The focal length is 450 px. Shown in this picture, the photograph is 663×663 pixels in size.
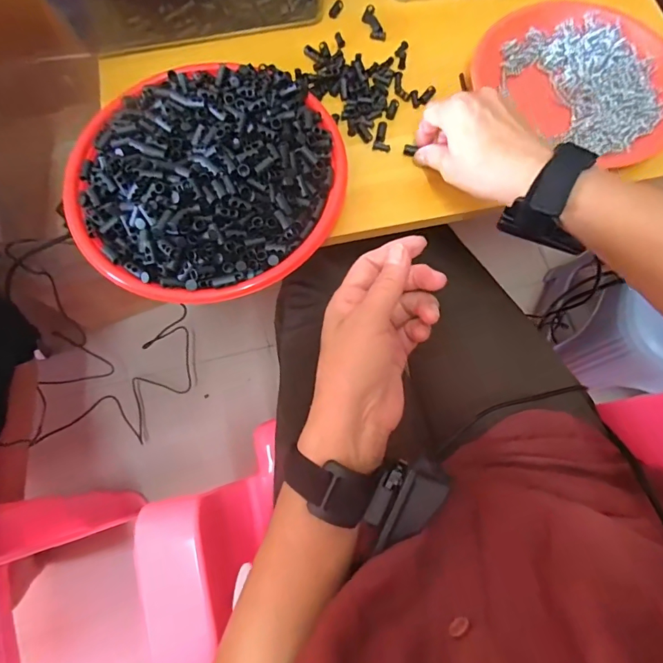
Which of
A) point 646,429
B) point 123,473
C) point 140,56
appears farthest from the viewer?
point 123,473

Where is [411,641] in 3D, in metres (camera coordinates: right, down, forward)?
(0.043, 0.167, 0.241)

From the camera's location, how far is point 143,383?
0.85 m

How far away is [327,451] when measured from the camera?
0.26 metres

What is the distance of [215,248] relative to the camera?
1.181ft

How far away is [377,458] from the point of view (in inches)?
10.80

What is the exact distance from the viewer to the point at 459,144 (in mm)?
346

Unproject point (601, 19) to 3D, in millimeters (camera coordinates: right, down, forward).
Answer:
(265, -306, 438)

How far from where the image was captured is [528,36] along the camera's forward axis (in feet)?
1.48

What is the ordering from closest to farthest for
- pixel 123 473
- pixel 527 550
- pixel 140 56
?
pixel 527 550 → pixel 140 56 → pixel 123 473

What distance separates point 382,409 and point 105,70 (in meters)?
0.45

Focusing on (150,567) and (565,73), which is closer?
(150,567)

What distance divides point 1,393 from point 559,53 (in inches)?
31.00

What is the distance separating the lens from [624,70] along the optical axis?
43.3 cm

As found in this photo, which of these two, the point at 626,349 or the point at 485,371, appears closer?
the point at 485,371

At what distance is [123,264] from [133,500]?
0.57 metres

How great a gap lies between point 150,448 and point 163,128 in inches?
24.25

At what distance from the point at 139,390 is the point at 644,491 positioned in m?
0.79

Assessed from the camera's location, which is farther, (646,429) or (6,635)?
(6,635)

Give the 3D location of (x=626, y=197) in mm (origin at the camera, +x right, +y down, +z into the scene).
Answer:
(189, -86, 286)

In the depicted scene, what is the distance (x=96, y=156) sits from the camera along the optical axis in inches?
15.63

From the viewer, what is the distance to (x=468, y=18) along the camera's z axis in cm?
47.2

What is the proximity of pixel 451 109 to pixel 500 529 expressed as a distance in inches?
12.02
